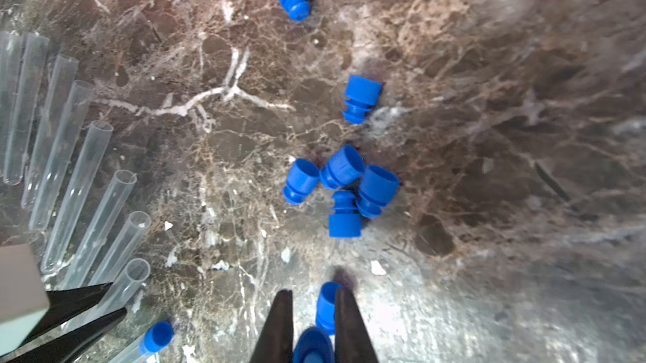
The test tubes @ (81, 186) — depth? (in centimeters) 25.4 cm
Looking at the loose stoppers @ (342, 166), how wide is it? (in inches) 0.6 in
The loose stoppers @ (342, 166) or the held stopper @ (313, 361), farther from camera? the loose stoppers
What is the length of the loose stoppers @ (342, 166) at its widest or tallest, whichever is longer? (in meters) 0.022 m
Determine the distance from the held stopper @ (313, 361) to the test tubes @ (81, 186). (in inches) 10.8 in
